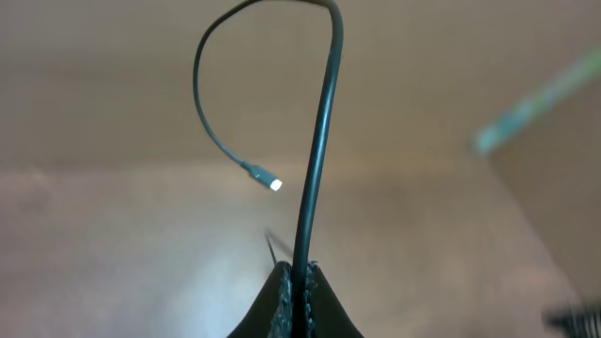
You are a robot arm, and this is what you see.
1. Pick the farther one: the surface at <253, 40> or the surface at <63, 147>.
The surface at <63, 147>
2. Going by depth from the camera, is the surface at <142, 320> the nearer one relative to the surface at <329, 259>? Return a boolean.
True
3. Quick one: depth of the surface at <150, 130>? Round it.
About 51 cm
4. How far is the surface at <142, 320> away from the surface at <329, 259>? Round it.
About 32 cm
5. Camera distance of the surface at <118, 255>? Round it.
About 46 cm
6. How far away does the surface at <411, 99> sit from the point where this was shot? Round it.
About 66 cm
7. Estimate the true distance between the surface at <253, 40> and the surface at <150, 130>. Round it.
About 24 cm
